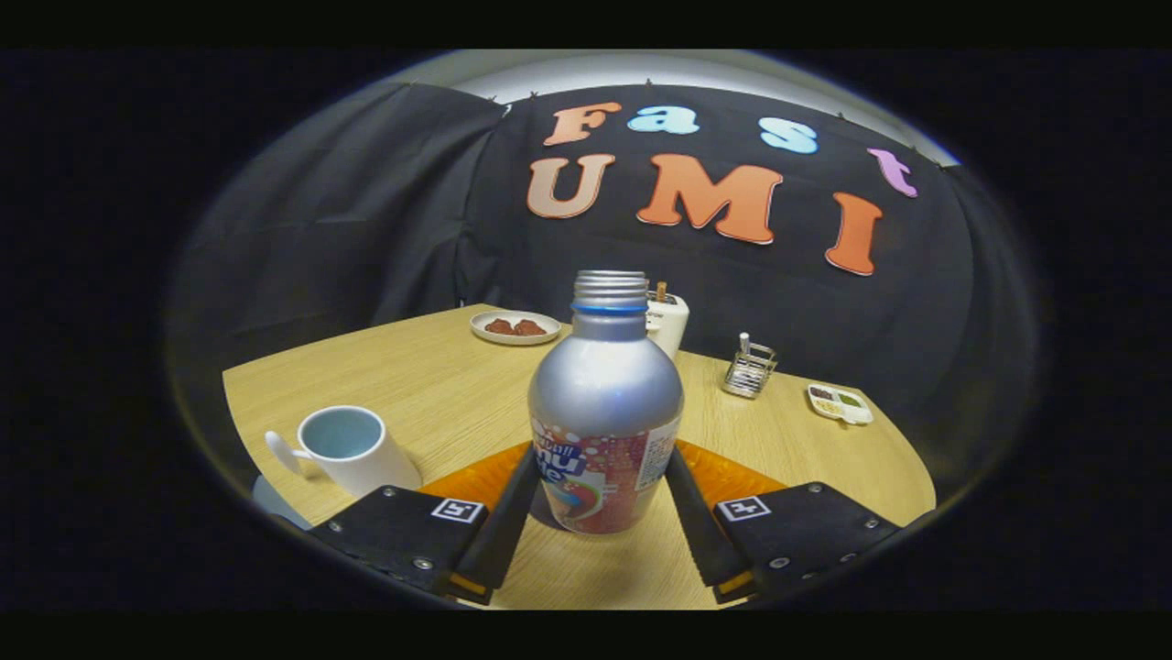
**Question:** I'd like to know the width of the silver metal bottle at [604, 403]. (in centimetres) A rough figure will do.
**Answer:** Somewhere near 6 cm.

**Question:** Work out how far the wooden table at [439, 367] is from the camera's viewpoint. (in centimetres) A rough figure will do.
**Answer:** Roughly 43 cm from the viewpoint.

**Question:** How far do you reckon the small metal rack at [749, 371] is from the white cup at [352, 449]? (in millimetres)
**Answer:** Just about 584 mm.

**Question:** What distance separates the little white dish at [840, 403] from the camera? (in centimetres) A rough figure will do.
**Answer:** The depth is 47 cm.

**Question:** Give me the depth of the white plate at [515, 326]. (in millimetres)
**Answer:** It's roughly 674 mm from the lens.

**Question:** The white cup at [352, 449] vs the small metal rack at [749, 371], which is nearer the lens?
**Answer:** I'd say the white cup.

